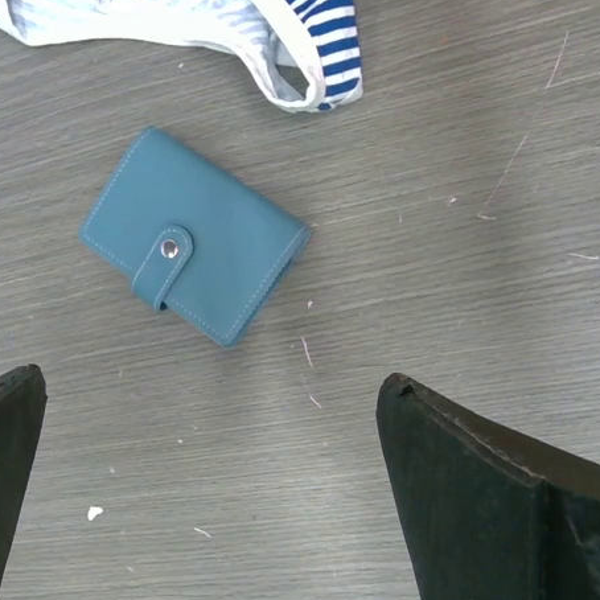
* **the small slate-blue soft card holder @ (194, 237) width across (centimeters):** 10.4
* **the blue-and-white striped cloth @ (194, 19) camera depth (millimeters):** 311
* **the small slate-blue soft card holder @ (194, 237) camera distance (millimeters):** 291
